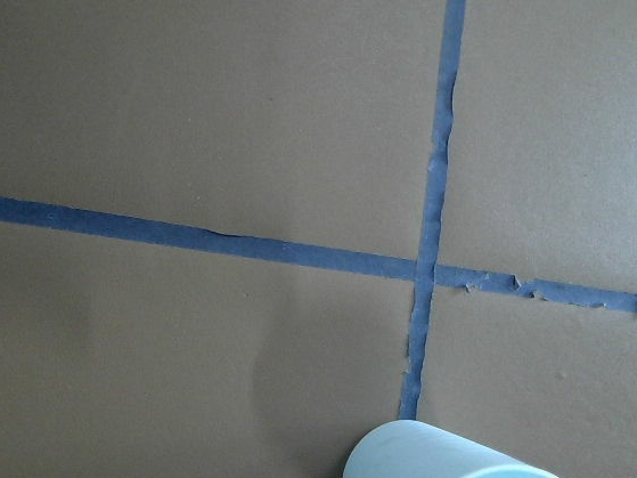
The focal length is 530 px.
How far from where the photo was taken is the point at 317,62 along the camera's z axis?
0.240 meters

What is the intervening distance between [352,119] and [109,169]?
108 millimetres

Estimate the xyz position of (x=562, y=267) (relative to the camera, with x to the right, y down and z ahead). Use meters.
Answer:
(0.121, 0.014, 0.268)

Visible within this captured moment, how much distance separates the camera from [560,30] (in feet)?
0.889

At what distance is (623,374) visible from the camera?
27.6 cm

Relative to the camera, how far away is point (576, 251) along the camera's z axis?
0.887ft

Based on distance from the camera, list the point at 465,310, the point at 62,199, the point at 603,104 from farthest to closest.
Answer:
the point at 603,104
the point at 465,310
the point at 62,199

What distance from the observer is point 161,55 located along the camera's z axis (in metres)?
0.224

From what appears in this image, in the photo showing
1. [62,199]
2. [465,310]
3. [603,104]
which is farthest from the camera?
[603,104]

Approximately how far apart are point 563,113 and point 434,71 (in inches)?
2.81

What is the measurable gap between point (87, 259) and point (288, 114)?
10.6 centimetres

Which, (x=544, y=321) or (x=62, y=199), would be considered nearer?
(x=62, y=199)

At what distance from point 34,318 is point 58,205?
1.83 inches

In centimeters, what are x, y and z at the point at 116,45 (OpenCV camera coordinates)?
(-8.4, -8.1, 22.0)

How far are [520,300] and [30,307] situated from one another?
221mm

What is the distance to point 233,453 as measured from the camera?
22.7cm

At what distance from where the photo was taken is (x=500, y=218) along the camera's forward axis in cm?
26.1

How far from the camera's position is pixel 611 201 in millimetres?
276

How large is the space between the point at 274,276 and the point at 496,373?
11.9 cm

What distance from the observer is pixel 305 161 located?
238 mm

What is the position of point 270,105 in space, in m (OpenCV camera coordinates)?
(-0.021, -0.059, 0.235)

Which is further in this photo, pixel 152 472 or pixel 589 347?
pixel 589 347

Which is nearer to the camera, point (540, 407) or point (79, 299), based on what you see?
point (79, 299)
